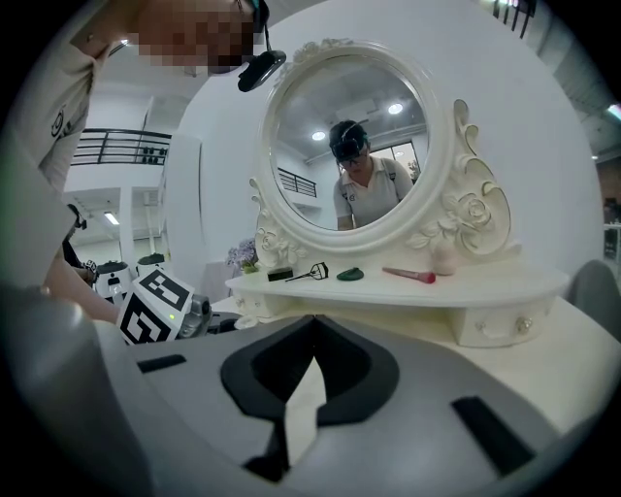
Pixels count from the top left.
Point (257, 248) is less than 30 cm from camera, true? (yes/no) no
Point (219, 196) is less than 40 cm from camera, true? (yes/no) no
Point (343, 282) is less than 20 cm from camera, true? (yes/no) no
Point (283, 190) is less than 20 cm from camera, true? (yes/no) no
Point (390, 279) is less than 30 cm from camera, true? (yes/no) yes
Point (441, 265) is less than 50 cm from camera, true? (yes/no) yes
